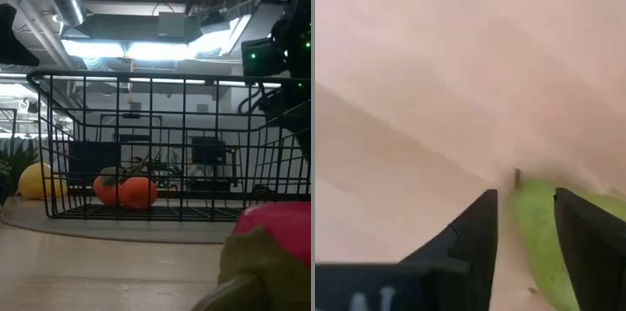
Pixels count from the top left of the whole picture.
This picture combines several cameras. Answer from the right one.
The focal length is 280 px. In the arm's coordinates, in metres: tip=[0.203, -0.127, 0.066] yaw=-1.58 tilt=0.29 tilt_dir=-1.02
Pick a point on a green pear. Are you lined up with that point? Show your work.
Green pear: at (535, 233)
Spot straight below the gripper: (485, 157)
Error right in the picture ≈ 0.027 m
Error up in the picture ≈ -0.048 m
Picture right, in the arm's axes = (cos(yaw), sin(yaw)) = (cos(-1.58), sin(-1.58)) = (-0.009, -1.000)
Picture up, in the arm's axes = (-sin(yaw), cos(yaw)) = (1.000, -0.009)
Move = error right × picture right + error up × picture up = 0.027 × (-0.009, -1.000) + (-0.048) × (1.000, -0.009) = (-0.048, -0.027) m
Goal = tip + move = (0.203, -0.127) + (-0.048, -0.027) = (0.155, -0.154) m
Distance to move = √((-0.048)² + (-0.027)²) = 0.055 m
Lined up (within 0.02 m)? 0.055 ≥ 0.02, so no
